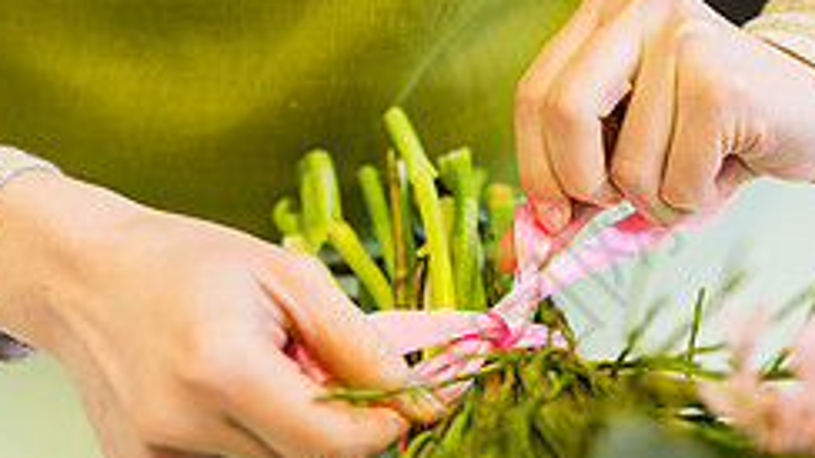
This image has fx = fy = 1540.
Operator: Looking at the picture, what's the actual width of the bundle of stems, in metres? Just the number.
Robot: 0.067
Operator: Of the two, the pink ribbon at [492, 322] and the bundle of stems, which one is farther back?
Robot: bundle of stems
